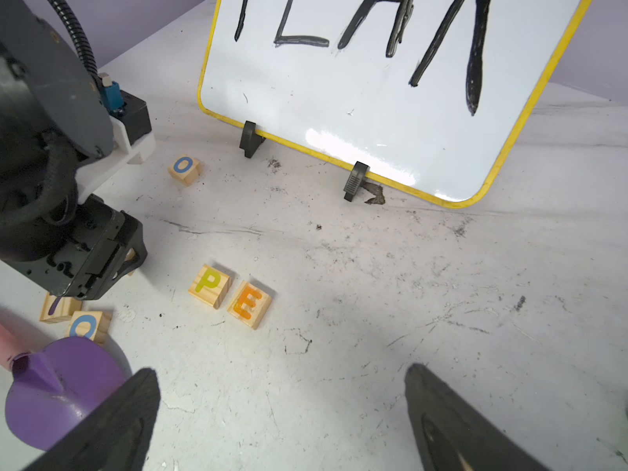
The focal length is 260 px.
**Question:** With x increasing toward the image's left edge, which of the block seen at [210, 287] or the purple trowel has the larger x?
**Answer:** the purple trowel

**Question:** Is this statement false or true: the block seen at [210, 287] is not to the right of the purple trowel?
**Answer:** false

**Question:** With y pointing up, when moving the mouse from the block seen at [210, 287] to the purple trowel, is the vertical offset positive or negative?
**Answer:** negative

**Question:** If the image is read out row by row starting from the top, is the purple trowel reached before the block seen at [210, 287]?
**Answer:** no

